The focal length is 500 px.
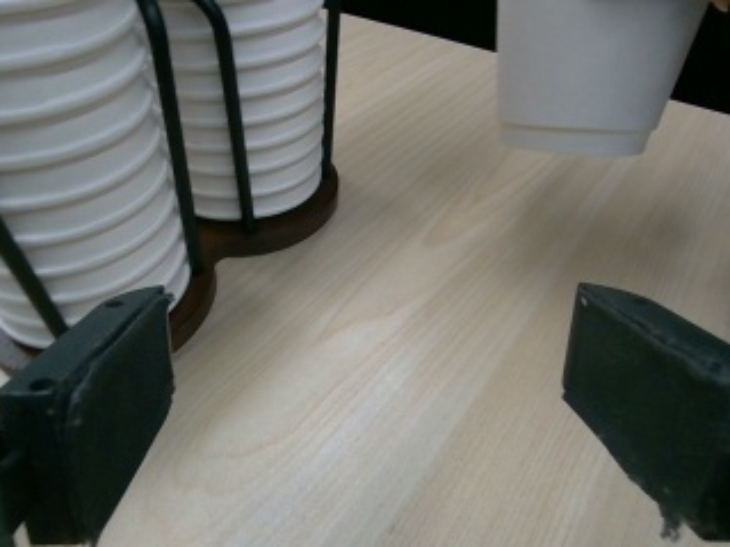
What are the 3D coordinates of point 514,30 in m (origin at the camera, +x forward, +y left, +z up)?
(0.204, -0.060, 0.098)

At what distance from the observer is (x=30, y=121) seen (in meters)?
0.133

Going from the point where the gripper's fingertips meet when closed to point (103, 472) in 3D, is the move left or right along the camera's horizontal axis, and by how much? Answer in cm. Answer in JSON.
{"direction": "left", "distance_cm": 3.9}

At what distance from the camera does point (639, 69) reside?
0.643ft

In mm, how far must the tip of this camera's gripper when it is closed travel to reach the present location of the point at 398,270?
146

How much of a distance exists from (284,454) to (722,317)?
216 mm

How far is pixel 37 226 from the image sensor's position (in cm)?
15.2

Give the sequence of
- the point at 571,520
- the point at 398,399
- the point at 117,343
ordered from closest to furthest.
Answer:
the point at 117,343 < the point at 571,520 < the point at 398,399

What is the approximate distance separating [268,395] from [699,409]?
0.527ft

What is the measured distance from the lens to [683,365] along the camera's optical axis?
0.071 meters

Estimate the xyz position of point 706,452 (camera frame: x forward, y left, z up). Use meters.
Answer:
(0.067, -0.044, -0.023)

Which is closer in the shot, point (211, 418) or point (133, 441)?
point (133, 441)

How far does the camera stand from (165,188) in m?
0.191

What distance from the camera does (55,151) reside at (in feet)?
0.461

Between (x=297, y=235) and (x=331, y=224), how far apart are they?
0.026 m

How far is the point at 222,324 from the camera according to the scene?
225 millimetres

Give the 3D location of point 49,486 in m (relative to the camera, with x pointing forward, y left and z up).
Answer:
(0.061, 0.041, -0.028)

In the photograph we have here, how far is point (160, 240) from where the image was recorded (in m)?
0.192

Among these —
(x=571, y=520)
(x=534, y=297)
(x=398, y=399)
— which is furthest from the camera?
(x=534, y=297)

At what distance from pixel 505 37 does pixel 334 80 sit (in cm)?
8.8

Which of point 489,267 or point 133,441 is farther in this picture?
point 489,267

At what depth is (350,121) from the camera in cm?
36.7

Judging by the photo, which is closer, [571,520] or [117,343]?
[117,343]

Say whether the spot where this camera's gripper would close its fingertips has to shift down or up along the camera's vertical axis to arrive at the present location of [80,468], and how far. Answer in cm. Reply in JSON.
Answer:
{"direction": "down", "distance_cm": 1.8}

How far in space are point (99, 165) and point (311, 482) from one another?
131 millimetres

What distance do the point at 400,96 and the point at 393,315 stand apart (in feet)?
0.762

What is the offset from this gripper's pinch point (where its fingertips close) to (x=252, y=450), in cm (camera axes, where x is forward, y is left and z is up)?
(7.1, 4.5, -6.0)
